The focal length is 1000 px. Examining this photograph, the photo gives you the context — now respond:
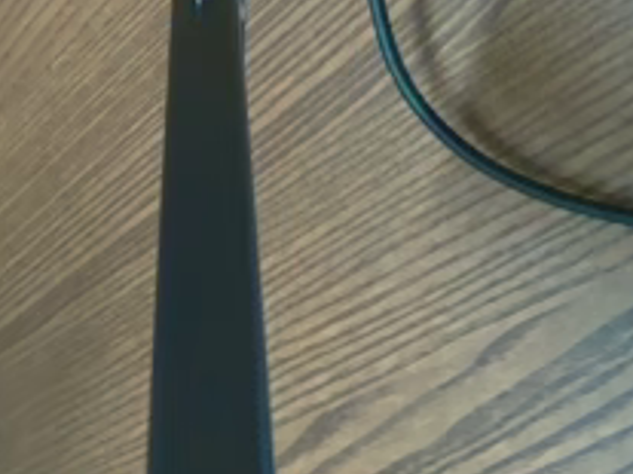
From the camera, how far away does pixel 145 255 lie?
0.379 metres

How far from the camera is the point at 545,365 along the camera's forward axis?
0.287 meters

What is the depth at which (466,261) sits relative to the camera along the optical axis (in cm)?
29.9

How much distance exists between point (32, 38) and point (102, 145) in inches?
2.44

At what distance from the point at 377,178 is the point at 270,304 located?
6.2 centimetres

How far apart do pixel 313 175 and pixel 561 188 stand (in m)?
0.084

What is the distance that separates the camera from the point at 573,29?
27.5 cm

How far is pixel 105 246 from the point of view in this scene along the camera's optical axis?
1.285ft

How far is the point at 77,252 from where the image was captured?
402 mm

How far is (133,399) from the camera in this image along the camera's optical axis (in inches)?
15.30

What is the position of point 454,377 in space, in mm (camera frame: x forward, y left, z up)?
(305, -41, -42)

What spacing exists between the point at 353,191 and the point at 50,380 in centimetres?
17.6

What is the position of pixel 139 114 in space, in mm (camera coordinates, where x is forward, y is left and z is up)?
(374, 68, 46)

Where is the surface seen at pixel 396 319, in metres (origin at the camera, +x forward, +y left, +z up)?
(0.315, -0.024, -0.026)

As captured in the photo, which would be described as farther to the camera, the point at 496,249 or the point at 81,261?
the point at 81,261

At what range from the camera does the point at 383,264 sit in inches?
12.45

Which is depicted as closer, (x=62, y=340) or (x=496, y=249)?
(x=496, y=249)

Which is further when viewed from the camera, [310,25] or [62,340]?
[62,340]

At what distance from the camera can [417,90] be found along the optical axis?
28.8 centimetres

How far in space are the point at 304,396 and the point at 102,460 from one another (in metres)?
0.112

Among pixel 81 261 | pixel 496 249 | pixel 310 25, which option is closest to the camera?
pixel 496 249

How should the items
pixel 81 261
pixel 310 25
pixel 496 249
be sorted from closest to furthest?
pixel 496 249 → pixel 310 25 → pixel 81 261

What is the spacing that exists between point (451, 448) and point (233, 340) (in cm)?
24.4
